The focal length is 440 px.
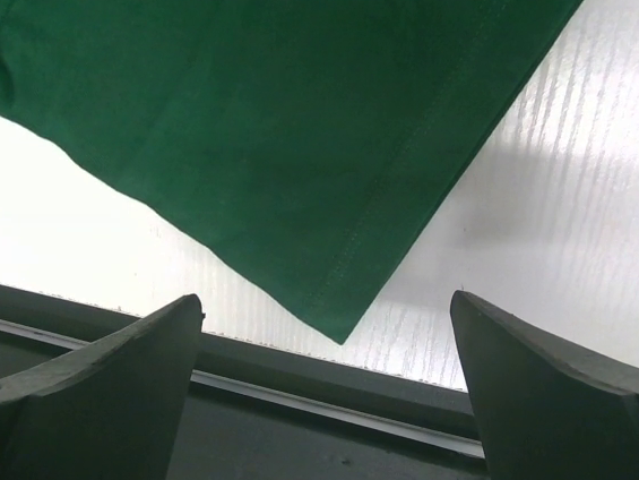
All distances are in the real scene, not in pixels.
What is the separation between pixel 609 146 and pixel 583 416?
104 mm

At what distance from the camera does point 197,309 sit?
0.478ft

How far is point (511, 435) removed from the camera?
3.97 inches

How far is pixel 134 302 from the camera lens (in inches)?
8.61

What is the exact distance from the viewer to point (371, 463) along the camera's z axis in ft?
0.668

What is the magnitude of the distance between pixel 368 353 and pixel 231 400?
7.7cm

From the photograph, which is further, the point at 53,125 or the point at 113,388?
the point at 53,125

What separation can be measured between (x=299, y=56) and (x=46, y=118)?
0.392ft

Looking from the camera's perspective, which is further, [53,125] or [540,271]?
[53,125]

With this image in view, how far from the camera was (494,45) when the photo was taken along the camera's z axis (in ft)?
0.463

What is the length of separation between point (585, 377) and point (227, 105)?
148 millimetres

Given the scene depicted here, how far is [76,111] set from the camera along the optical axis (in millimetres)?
191

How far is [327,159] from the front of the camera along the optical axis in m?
0.167

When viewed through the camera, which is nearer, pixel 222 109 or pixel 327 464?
pixel 222 109

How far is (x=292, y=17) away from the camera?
15.6 cm

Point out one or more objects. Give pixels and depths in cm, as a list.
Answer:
- dark rail [305, 377]: 20.3 cm

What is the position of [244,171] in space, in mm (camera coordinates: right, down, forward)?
(-30, -27, 178)

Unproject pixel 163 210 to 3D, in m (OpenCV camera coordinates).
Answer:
(-0.069, -0.013, 0.195)
